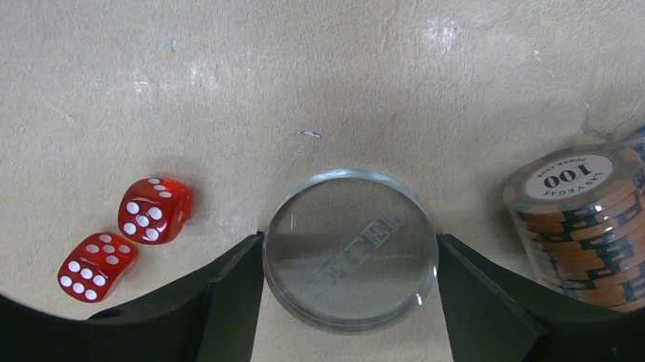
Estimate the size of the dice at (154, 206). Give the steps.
Actual size ≈ 2.2 cm
Opposite edges: (154, 178), (154, 243)
Size in pixels = 243 - 178 = 65 px
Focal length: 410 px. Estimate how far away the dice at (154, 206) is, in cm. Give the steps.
Distance from the camera = focal length * actual size / size in pixels = 410 * 2.2 / 65 = 13.9 cm
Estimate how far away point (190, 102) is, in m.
0.141
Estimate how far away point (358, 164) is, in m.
0.146
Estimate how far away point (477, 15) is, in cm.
13.3
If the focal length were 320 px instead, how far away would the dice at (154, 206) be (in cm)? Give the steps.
Distance from the camera = focal length * actual size / size in pixels = 320 * 2.2 / 65 = 10.8 cm
